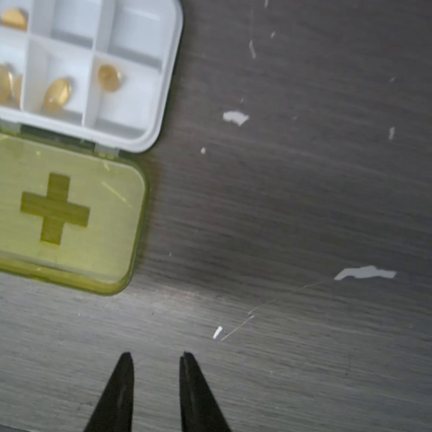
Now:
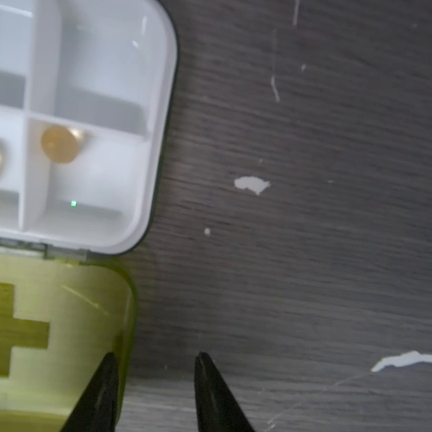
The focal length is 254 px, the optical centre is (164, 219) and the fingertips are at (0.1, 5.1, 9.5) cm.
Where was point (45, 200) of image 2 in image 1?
[95, 116]
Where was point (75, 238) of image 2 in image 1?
[112, 136]
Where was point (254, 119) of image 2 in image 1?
[237, 70]
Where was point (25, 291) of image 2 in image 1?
[77, 183]
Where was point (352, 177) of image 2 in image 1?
[312, 115]
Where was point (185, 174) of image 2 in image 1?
[188, 108]
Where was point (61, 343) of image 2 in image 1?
[97, 225]
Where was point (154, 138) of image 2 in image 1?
[165, 73]
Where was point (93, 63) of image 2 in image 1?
[131, 31]
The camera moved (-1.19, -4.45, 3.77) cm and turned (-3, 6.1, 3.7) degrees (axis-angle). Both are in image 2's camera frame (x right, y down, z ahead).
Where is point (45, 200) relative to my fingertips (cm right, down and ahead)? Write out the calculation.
Match in image 1: (95, 116)
Lens distortion: small, but non-square pixels can throw off triangulation
Estimated depth ≈ 8.2 cm
Right of the camera = (x − centre x) × depth / focal length = (45 − 164) × 8.2 / 254 = -3.8 cm
Down from the camera = (y − centre y) × depth / focal length = (200 − 219) × 8.2 / 254 = -0.6 cm
From the fingertips = (right, down, depth) − fingertips = (-3.8, -0.6, 8.2) − (0.1, 5.1, 9.5) = (-3.9, -5.7, -1.3) cm
Between the fingers? no
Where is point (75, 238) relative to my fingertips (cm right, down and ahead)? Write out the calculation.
Match in image 1: (112, 136)
Lens distortion: small, but non-square pixels can throw off triangulation
Estimated depth ≈ 7.6 cm
Right of the camera = (x − centre x) × depth / focal length = (75 − 164) × 7.6 / 254 = -2.7 cm
Down from the camera = (y − centre y) × depth / focal length = (238 − 219) × 7.6 / 254 = 0.6 cm
From the fingertips = (right, down, depth) − fingertips = (-2.7, 0.6, 7.6) − (0.1, 5.1, 9.5) = (-2.8, -4.5, -1.9) cm
Between the fingers? no
